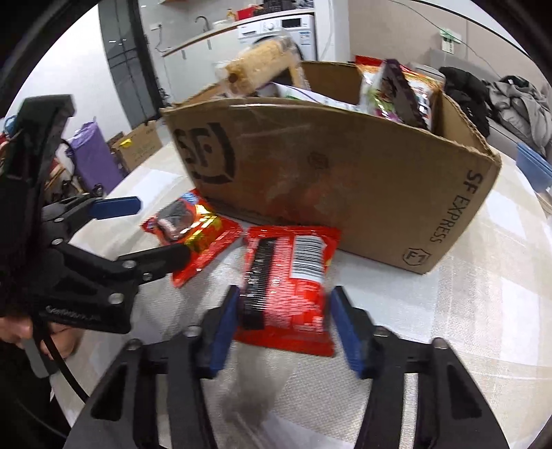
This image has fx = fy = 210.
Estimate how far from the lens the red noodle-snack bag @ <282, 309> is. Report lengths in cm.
10.5 centimetres
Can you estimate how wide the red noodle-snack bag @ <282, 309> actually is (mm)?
44 millimetres
